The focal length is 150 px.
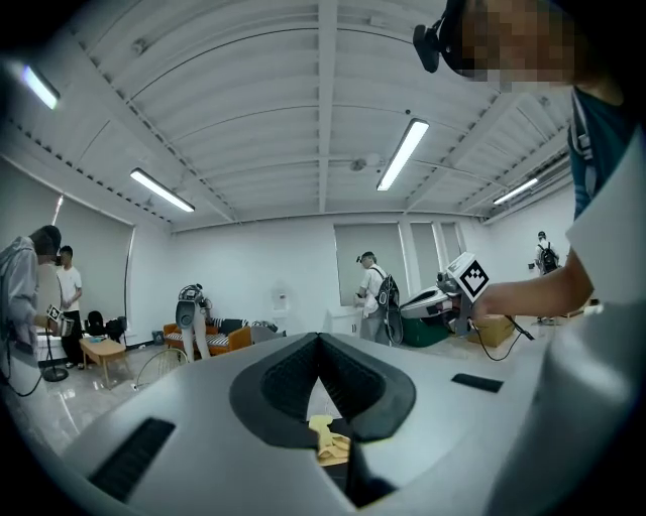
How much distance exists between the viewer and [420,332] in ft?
7.593

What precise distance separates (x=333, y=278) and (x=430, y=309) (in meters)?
2.888

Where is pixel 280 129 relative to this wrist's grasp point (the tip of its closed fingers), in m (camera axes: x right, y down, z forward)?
(-0.473, -1.499, 1.275)

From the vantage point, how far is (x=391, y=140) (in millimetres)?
1588

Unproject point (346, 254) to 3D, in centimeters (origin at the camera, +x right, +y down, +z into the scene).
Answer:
(55.9, -6.8, 335.4)

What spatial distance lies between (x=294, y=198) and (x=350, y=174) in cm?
118.3

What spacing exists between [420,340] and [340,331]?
1.517 meters

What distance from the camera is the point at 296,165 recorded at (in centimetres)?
202.5

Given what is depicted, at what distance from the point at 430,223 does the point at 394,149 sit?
107.42 inches

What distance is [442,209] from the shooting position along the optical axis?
3.239 meters

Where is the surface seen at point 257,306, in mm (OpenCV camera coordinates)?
(-1322, 1030, 2956)

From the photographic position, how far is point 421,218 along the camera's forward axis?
11.432 feet

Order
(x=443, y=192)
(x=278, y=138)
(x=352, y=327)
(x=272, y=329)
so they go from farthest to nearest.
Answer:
(x=443, y=192)
(x=352, y=327)
(x=272, y=329)
(x=278, y=138)

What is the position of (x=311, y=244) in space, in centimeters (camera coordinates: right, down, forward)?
(-21.8, -28.3, 325.6)

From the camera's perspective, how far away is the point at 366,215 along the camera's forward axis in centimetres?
344.1

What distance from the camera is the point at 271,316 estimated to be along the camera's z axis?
2.682 metres

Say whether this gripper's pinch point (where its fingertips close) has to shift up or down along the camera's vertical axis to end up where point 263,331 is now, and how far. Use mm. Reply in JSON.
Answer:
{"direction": "down", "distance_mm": 961}

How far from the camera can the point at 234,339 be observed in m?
2.202

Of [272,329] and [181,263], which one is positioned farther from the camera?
[181,263]

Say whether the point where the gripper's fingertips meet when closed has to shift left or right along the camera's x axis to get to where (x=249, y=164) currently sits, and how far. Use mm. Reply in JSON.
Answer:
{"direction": "left", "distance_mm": 1009}

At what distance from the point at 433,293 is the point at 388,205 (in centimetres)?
340.6

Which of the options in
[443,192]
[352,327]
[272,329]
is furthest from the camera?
[443,192]

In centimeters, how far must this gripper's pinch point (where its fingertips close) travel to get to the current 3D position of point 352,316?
257.9

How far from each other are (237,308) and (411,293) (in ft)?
12.723

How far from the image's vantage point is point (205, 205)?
2.660 m

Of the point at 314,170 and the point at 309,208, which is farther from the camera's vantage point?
the point at 309,208
